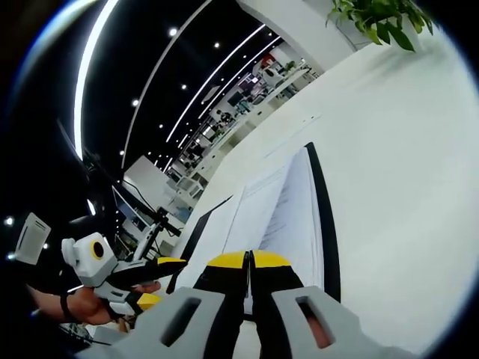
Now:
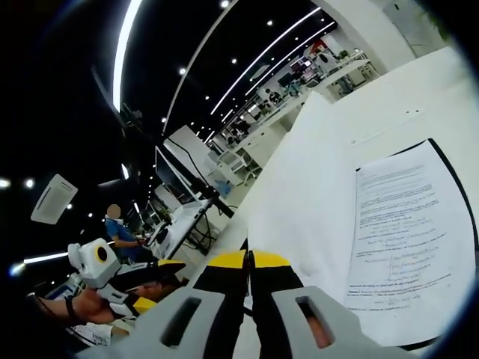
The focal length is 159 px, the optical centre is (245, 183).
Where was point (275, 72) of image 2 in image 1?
[226, 92]
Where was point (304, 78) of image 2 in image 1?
[253, 95]
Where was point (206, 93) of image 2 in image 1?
[159, 122]
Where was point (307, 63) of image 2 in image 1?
[255, 79]
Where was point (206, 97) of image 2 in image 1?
[160, 126]
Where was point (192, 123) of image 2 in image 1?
[149, 153]
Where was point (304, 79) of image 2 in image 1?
[252, 96]
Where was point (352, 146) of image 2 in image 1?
[255, 163]
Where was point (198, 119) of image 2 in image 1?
[155, 148]
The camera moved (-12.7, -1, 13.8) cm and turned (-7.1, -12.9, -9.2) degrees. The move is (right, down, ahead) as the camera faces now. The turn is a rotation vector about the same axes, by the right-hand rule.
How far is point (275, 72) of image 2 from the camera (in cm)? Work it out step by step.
In image 1: (226, 92)
Lens distortion: too large to triangulate
Depth ≈ 494.2 cm
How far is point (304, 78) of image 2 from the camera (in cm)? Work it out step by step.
In image 1: (253, 95)
Lens distortion: too large to triangulate
Depth ≈ 378.7 cm
